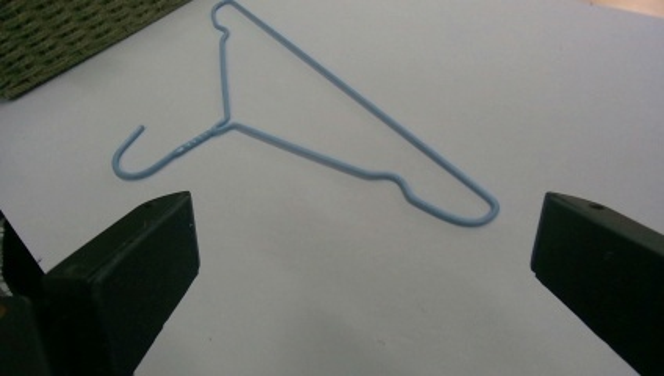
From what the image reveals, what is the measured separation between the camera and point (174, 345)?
0.196 meters

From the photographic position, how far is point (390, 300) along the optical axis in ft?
0.652

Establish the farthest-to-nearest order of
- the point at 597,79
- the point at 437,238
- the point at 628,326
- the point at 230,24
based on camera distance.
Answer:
the point at 230,24 → the point at 597,79 → the point at 437,238 → the point at 628,326

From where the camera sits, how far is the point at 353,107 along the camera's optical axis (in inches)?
11.53

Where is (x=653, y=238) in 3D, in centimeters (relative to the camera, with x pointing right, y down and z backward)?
(6.4, 1.0, -6.7)

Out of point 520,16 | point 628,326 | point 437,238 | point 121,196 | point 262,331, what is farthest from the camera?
point 520,16

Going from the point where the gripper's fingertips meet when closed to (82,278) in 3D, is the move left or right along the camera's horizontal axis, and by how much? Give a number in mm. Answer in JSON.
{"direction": "left", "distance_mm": 49}

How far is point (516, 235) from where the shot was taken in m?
0.213

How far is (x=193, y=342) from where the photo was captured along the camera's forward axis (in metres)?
0.196

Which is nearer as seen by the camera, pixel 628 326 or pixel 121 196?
pixel 628 326

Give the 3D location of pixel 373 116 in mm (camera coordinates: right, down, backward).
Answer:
(35, -59, -284)

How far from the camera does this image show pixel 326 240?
8.84 inches

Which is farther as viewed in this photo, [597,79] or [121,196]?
[597,79]

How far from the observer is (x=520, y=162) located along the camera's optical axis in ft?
0.801

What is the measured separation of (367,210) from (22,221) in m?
0.260

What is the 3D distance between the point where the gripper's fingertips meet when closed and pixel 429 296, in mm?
114

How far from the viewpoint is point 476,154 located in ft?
0.825

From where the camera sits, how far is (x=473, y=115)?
27.4 cm

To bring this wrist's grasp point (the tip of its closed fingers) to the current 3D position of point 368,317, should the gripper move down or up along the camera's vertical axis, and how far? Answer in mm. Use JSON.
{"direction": "down", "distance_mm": 68}

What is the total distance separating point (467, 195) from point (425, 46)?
173 mm

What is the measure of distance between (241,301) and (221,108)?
0.588 feet

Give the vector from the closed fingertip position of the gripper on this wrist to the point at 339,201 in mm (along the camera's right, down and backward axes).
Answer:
(-3, 3, -128)

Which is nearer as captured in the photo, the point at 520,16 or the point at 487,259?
the point at 487,259

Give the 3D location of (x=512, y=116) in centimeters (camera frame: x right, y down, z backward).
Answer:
(14.4, -5.6, -26.9)

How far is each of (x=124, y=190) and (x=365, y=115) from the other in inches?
7.95

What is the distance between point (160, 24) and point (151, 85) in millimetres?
114
